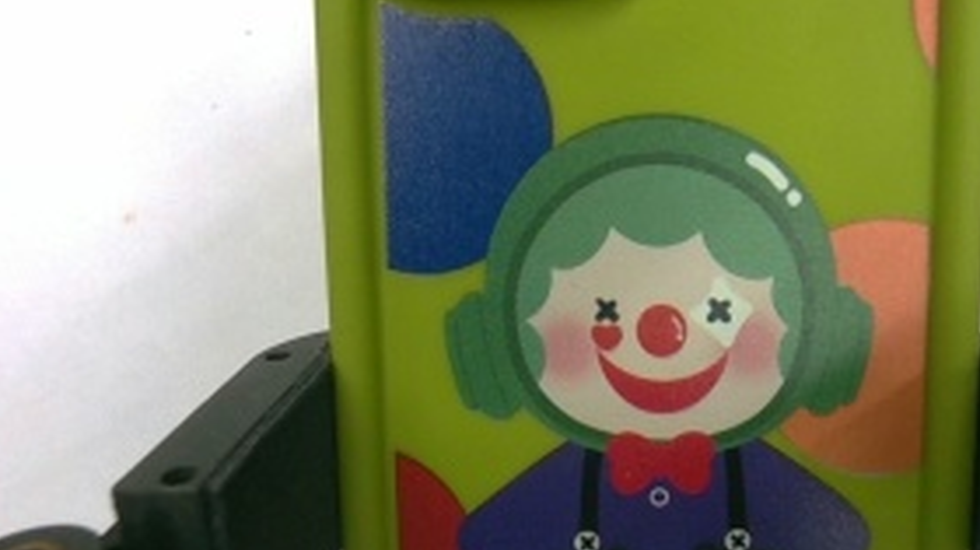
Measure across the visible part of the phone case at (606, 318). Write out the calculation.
Real size ≈ 6.8 cm
Opposite edges: (334, 318), (978, 318)
Apparent size = 978 - 334 = 644 px
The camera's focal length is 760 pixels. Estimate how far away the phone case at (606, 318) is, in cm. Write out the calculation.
Depth = focal length * real size / apparent size = 760 * 6.8 / 644 = 8.0 cm
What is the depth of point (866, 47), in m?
0.076
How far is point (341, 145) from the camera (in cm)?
7.6
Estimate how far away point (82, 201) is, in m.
0.178
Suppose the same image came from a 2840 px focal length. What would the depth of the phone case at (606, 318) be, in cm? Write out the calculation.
Depth = focal length * real size / apparent size = 2840 * 6.8 / 644 = 30.0 cm
